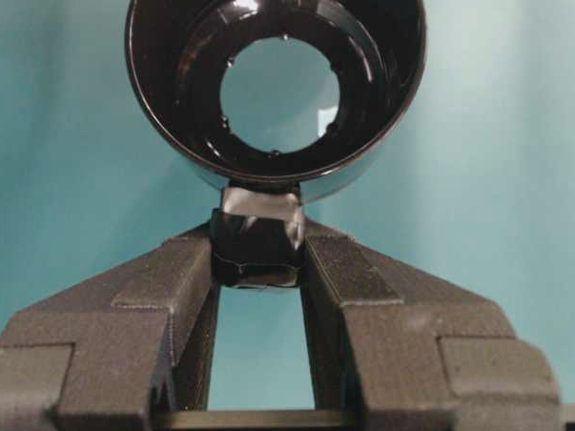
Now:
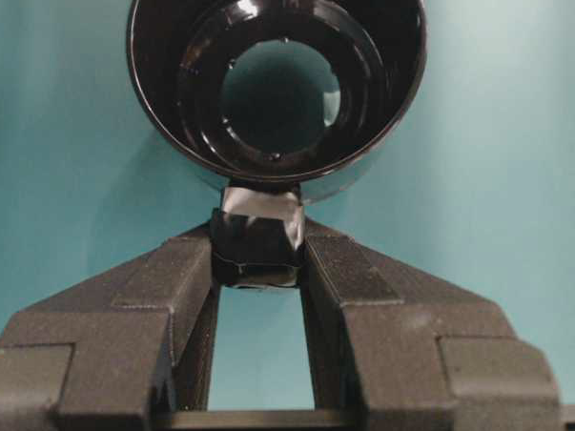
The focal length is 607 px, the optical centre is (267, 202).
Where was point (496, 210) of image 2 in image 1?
[470, 207]
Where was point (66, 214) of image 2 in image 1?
[88, 204]
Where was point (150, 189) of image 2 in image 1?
[164, 184]
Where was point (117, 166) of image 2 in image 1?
[136, 163]
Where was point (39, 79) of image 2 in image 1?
[68, 87]
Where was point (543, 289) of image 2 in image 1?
[512, 278]
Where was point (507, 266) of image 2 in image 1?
[480, 257]
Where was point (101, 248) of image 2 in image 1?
[119, 235]
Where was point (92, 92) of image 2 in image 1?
[115, 99]
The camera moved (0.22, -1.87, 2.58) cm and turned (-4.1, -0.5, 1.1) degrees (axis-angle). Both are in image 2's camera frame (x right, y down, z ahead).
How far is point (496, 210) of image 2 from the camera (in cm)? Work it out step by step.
Same point in image 1: (470, 207)
Lens distortion: small
Without the rotation = (470, 207) rotated by (4.1, 0.5, -1.1) degrees = (476, 159)
Parallax in y = 159 − 210 = -51 px
Pixels from centre = 159 − 202 = -43 px
Depth = (focal length × move down − pixels from centre × move ahead) / parallax = (607 × (-1.87) − (-43) × 2.58) / (-51) = (-1135.09 − (-110.94)) / (-51) = -1024.15 / (-51) = 20.1 cm
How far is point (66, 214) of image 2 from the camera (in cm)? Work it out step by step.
Same point in image 1: (88, 204)
Lens distortion: small
Without the rotation = (88, 204) rotated by (4.1, 0.5, -1.1) degrees = (93, 164)
Parallax in y = 164 − 214 = -50 px
Pixels from centre = 164 − 202 = -38 px
Depth = (focal length × move down − pixels from centre × move ahead) / parallax = (607 × (-1.87) − (-38) × 2.58) / (-50) = (-1135.09 − (-98.04)) / (-50) = -1037.05 / (-50) = 20.7 cm
